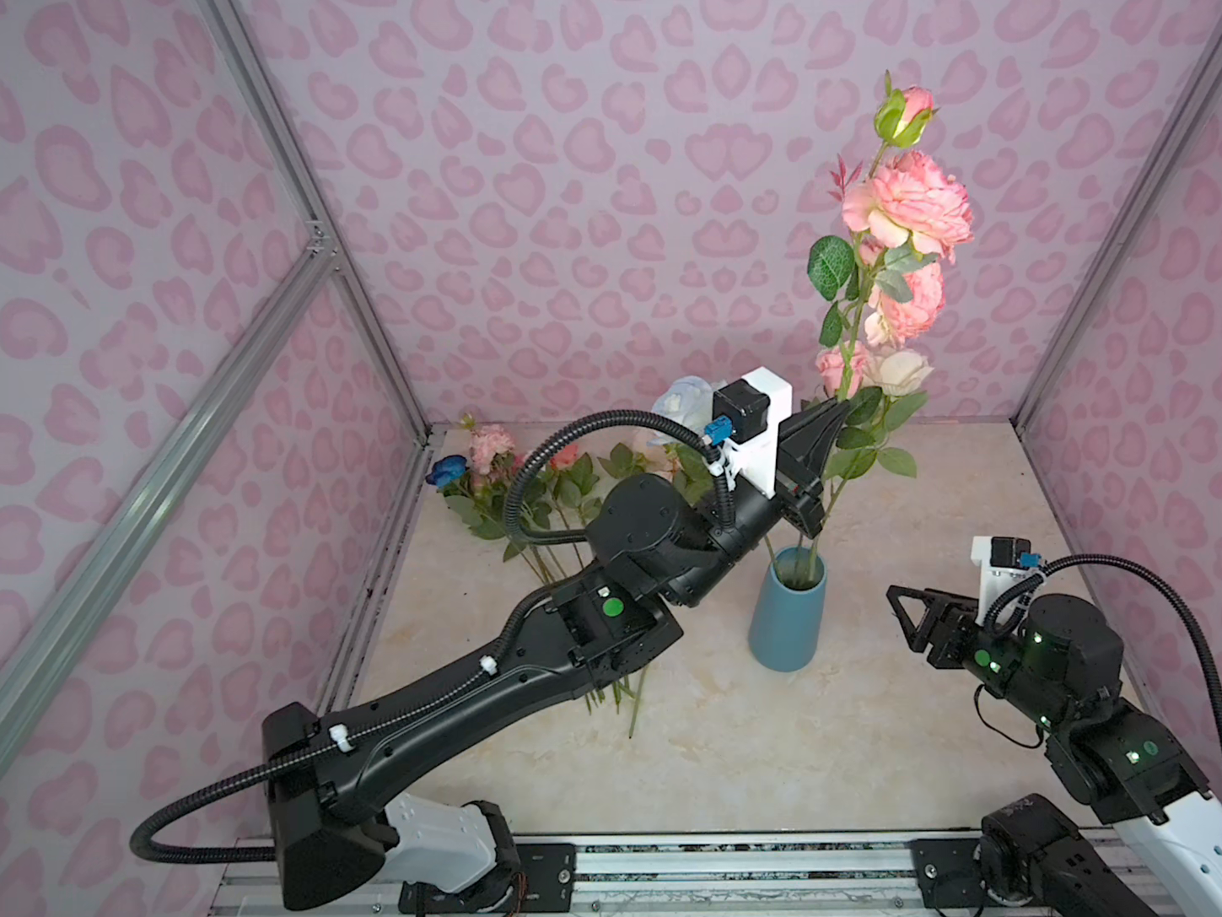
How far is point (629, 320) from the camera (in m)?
1.096
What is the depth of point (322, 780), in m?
0.395
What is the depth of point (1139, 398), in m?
0.967
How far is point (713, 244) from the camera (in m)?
0.994
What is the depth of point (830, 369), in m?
0.664
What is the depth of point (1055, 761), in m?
0.528
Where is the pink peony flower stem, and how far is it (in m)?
(489, 442), 1.046 m
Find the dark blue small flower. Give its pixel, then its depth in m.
(449, 470), 1.070 m
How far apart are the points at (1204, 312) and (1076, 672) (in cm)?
62.5
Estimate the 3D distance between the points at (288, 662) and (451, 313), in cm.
59.5
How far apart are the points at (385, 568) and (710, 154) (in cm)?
83.2
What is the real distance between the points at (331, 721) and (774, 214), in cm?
85.8
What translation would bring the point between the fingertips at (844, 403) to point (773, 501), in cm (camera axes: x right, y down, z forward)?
-6.2, 7.8, -3.4
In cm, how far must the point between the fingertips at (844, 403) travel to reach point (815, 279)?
13.3
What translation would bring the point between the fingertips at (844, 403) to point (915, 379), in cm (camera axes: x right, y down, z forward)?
11.2, -4.4, 15.3
